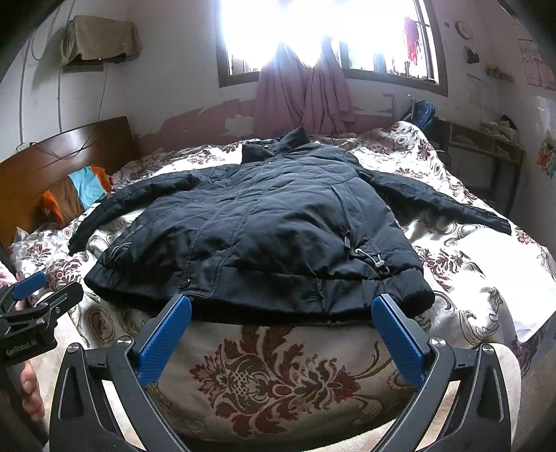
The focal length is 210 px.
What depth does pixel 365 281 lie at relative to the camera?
0.669ft

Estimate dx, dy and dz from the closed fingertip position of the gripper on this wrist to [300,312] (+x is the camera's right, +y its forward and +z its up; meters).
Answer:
(0.020, 0.063, -0.038)

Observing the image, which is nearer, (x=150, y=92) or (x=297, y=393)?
(x=297, y=393)

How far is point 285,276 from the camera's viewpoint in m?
0.213

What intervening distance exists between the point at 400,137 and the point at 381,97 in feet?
1.416

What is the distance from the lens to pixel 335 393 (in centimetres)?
16.2

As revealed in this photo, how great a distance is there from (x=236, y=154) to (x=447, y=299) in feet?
3.084

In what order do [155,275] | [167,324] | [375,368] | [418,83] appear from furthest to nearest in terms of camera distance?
[418,83]
[155,275]
[375,368]
[167,324]

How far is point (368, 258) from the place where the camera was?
231mm

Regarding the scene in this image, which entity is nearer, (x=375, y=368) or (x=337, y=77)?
(x=375, y=368)

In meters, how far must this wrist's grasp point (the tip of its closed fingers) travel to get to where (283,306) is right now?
0.076

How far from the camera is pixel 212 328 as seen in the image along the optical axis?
0.750ft

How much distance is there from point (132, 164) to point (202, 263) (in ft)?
5.031

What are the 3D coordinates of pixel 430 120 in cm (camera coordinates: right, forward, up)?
(91.9, 90.8, 68.3)

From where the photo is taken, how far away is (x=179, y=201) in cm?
45.0

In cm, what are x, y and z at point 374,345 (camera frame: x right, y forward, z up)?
(9.1, 16.8, -10.6)

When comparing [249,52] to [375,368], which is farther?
[249,52]

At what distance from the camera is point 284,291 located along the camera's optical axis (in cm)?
20.6

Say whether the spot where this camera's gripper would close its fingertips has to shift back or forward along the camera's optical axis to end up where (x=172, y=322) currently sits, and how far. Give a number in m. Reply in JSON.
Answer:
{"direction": "back", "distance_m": 0.041}

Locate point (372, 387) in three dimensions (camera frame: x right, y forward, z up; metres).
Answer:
(0.093, 0.153, -0.150)

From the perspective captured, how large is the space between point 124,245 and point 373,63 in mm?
1739

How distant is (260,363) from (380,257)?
0.589 ft

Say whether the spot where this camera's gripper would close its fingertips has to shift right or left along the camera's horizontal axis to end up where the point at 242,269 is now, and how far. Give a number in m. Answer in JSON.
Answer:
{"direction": "left", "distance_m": 0.038}

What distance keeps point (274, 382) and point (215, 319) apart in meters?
0.097

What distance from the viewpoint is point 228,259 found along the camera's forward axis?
0.225 m

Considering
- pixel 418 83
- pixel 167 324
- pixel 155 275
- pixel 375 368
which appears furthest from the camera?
pixel 418 83

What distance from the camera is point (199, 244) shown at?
0.256 metres
